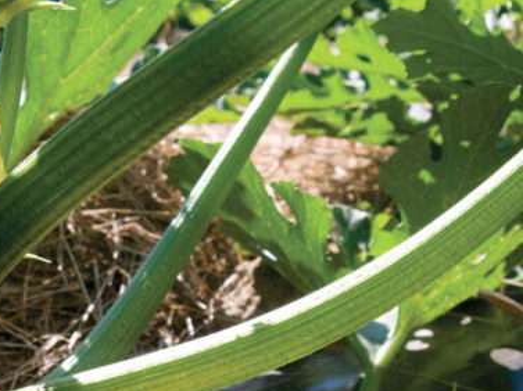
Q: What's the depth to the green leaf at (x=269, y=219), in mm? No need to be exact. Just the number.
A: 1038
